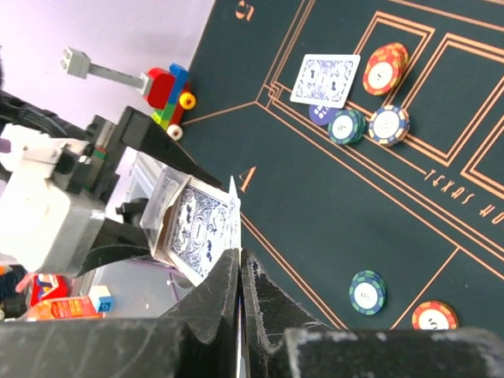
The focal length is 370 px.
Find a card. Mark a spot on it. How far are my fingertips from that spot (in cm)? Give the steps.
Where the fingertips would meet: at (238, 277), depth ≈ 14.8 cm
Card: at (326, 75), depth ≈ 46.4 cm
Ahead = object depth − fingertip depth = 46.4 − 14.8 = 31.6 cm
Right of the fingertips ≈ 10.5 cm
Down from the fingertips ≈ -19.6 cm
Total distance = √(ahead² + right² + down²) = √(31.6² + 10.5² + (-19.6)²) = 38.6 cm
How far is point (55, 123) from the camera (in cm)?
24.8
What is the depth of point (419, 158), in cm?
37.6
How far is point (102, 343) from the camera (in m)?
0.033
